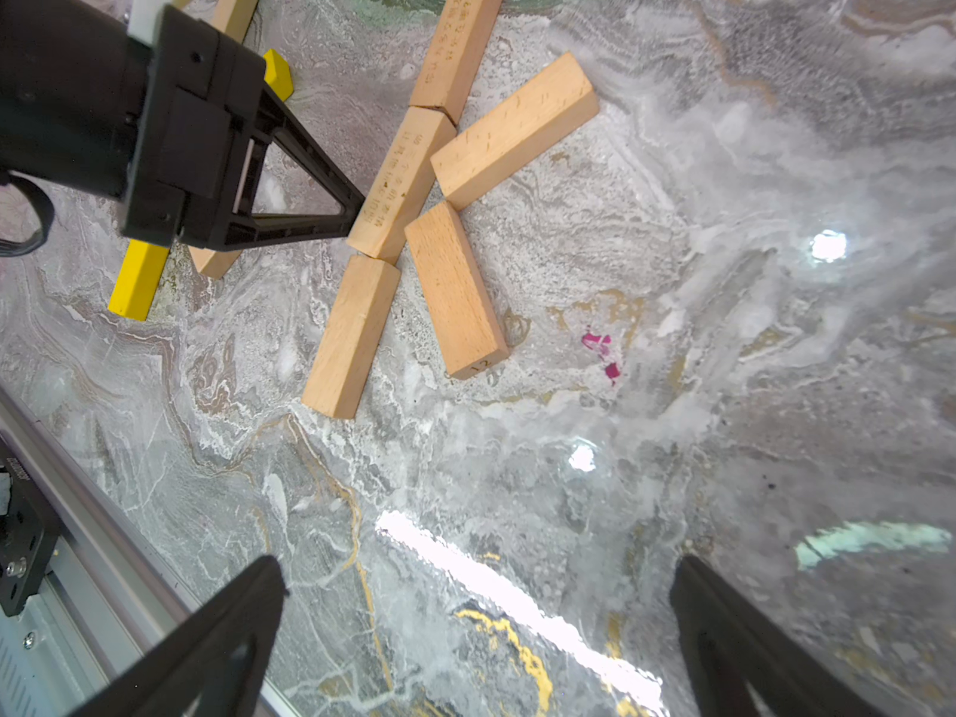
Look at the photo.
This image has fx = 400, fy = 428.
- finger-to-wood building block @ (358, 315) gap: 13.5 centimeters
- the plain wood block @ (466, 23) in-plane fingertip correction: 0.5 centimeters left, 13.5 centimeters up
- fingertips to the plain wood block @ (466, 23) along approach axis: 18.8 centimeters
